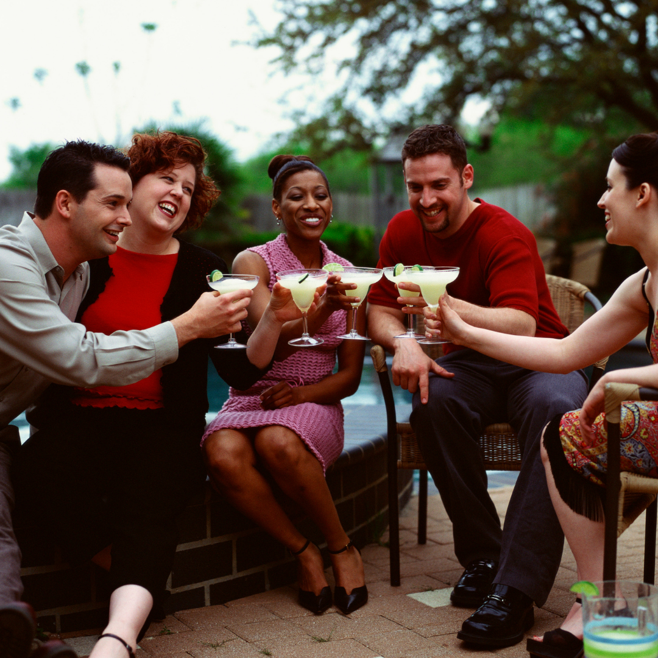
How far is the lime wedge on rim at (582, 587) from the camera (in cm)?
160.0
